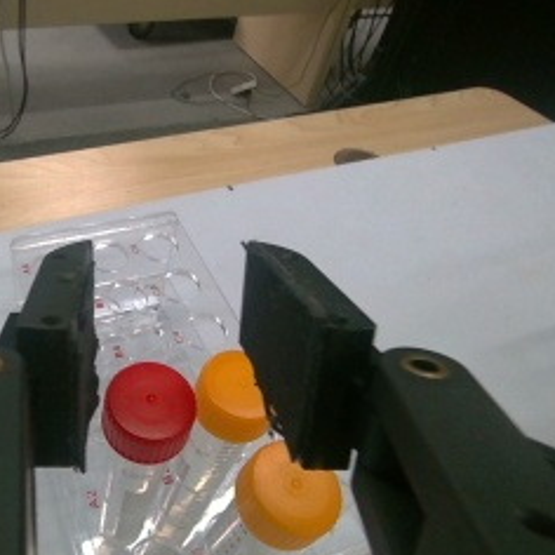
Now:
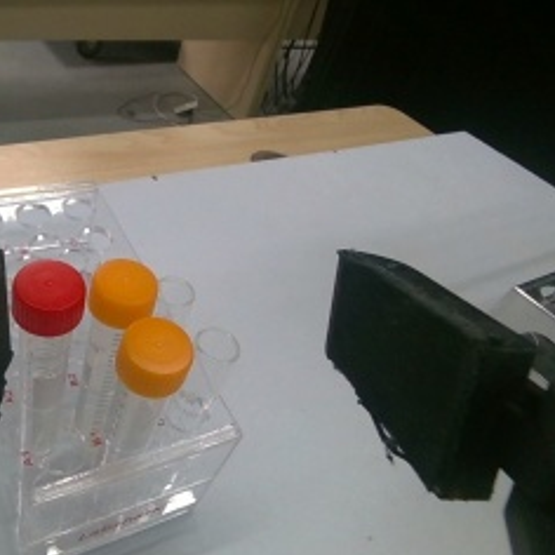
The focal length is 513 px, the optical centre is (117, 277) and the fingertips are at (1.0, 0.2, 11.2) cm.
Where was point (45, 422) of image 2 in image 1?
[130, 526]
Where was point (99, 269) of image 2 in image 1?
[205, 368]
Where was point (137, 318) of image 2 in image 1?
[254, 437]
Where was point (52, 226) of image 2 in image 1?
[130, 270]
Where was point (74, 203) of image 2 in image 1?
[152, 239]
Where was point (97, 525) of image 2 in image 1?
out of view
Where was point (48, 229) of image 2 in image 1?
[125, 274]
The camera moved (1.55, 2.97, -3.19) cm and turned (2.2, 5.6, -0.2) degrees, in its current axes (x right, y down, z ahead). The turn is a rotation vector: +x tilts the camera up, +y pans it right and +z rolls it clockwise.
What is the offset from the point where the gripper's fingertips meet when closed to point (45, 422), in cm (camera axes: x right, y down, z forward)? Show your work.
Same point in image 1: (130, 526)
Lens distortion: small
Corrected for the turn = (130, 526) rotated by (-2.2, -5.6, 0.2) degrees = (79, 551)
Disparity in y = 551 − 422 = 129 px
Pixels from centre = 551 − 277 = 274 px
Depth = (focal length × move down − pixels from centre × move ahead) ÷ disparity = (513 × 2.97 − 274 × (-3.19)) ÷ 129 = (1523.61 − (-874.06)) ÷ 129 = 2397.67 ÷ 129 = 18.6 cm
Right of the camera = (x − centre x) × depth ÷ focal length = (45 − 117) × 18.6 ÷ 513 = -2.6 cm
Down from the camera = (y − centre y) × depth ÷ focal length = (422 − 277) × 18.6 ÷ 513 = 5.3 cm
From the fingertips = (right, down, depth) − fingertips = (-2.6, 5.3, 18.6) − (1.0, 0.2, 11.2) = (-3.6, 5.1, 7.4) cm
Between the fingers? no
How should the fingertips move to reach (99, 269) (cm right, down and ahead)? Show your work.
Same point in image 1: (205, 368)
Lens distortion: small
Corrected for the turn = (205, 368) rotated by (-2.2, -5.6, 0.2) degrees = (154, 387)
Disparity in y = 387 − 269 = 118 px
Pixels from centre = 387 − 277 = 110 px
Depth = (focal length × move down − pixels from centre × move ahead) ÷ disparity = (513 × 2.97 − 110 × (-3.19)) ÷ 118 = (1523.61 − (-350.9)) ÷ 118 = 1874.51 ÷ 118 = 15.9 cm
Right of the camera = (x − centre x) × depth ÷ focal length = (99 − 117) × 15.9 ÷ 513 = -0.6 cm
Down from the camera = (y − centre y) × depth ÷ focal length = (269 − 277) × 15.9 ÷ 513 = -0.2 cm
From the fingertips = (right, down, depth) − fingertips = (-0.6, -0.2, 15.9) − (1.0, 0.2, 11.2) = (-1.6, -0.4, 4.7) cm
Between the fingers? no
